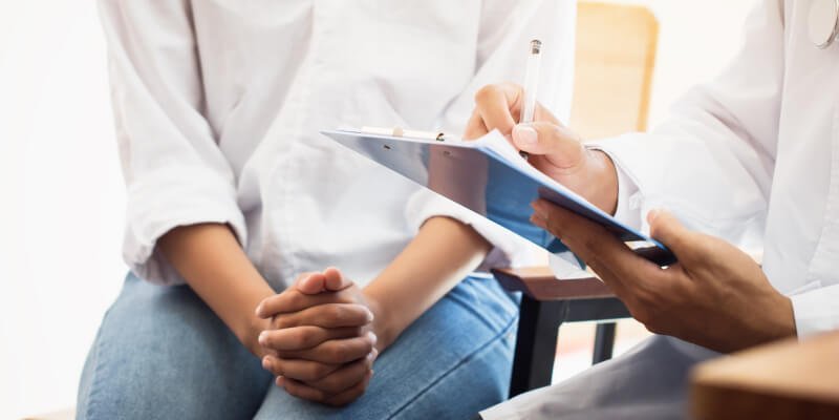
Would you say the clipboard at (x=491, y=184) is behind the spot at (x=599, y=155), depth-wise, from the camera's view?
no
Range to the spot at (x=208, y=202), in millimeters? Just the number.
967
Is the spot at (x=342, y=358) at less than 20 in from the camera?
no
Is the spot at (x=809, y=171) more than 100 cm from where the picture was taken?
no
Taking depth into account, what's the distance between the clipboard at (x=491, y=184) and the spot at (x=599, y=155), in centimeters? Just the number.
23.4
